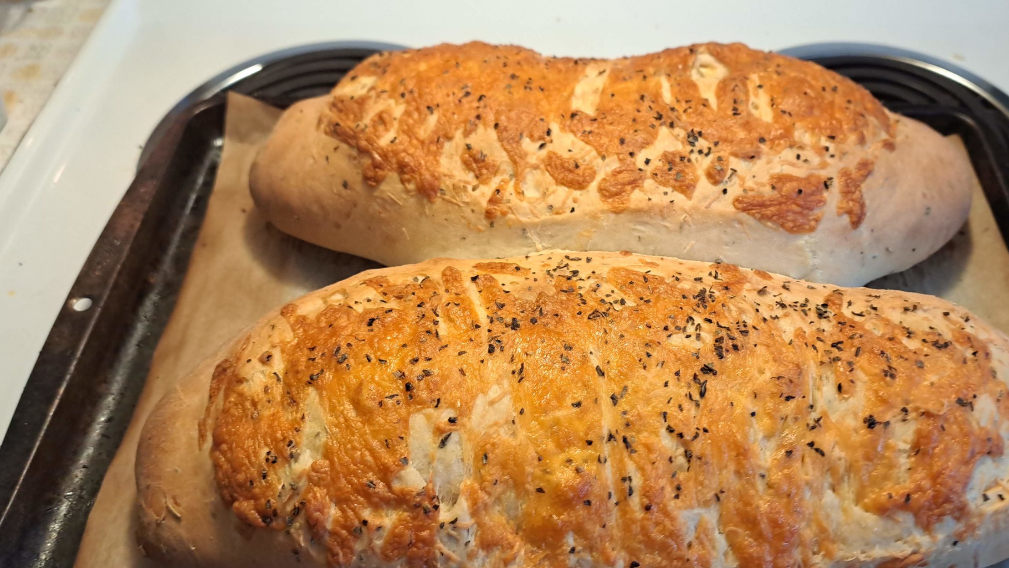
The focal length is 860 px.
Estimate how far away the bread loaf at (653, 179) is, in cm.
46.4
